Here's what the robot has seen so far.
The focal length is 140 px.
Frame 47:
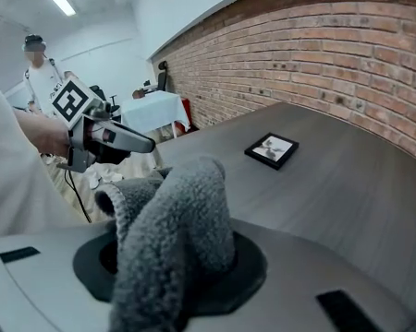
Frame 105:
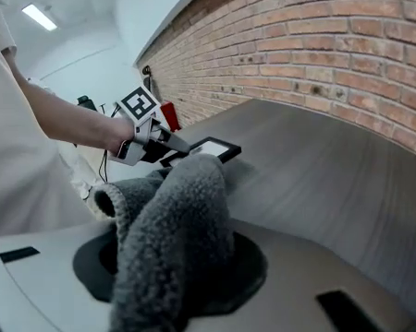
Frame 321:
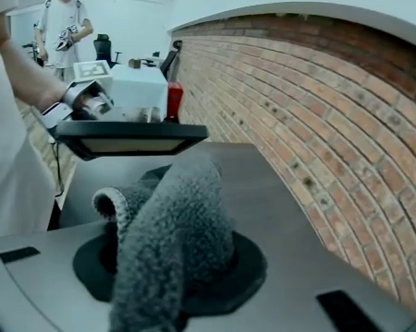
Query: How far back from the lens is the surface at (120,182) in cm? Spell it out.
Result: Thirty-six centimetres.
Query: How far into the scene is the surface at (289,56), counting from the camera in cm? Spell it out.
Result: Fifty-three centimetres.
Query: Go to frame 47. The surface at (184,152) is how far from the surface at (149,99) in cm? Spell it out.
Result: One hundred twenty-three centimetres.
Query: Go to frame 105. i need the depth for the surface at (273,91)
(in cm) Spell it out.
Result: Sixty-four centimetres.
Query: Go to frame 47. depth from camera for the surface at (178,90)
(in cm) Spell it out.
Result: Two hundred twenty-four centimetres.
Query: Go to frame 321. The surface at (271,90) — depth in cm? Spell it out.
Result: Sixty-six centimetres.
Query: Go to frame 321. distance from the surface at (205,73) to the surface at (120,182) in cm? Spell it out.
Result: One hundred thirty-six centimetres.
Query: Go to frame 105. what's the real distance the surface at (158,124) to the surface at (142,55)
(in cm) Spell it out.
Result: Three hundred one centimetres.
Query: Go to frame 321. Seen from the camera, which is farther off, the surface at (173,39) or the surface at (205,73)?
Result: The surface at (173,39).
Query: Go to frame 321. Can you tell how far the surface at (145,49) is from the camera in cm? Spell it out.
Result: Two hundred sixty centimetres.
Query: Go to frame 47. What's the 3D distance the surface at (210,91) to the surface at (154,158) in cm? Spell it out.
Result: One hundred nine centimetres.
